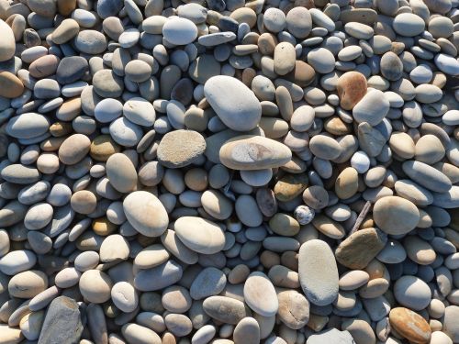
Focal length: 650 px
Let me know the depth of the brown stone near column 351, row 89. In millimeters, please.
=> 773 mm.
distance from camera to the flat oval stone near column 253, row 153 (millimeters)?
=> 710 mm.
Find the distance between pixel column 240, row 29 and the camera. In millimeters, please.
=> 790 mm.
